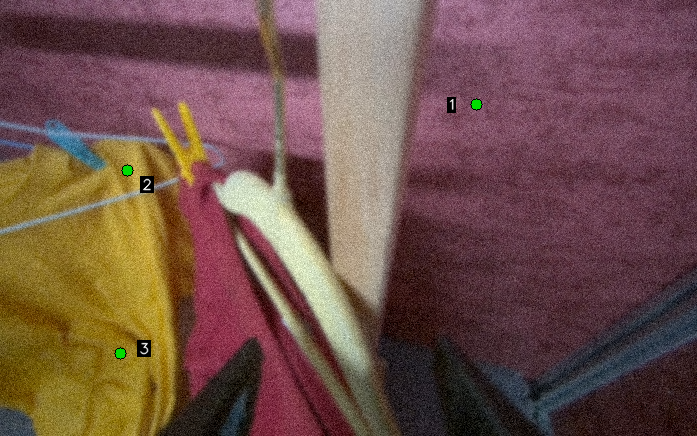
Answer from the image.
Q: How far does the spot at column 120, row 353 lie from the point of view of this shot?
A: 39.4 centimetres.
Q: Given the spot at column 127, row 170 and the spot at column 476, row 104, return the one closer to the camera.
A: The spot at column 476, row 104.
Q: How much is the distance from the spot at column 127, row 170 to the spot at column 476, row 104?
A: 40.0 centimetres.
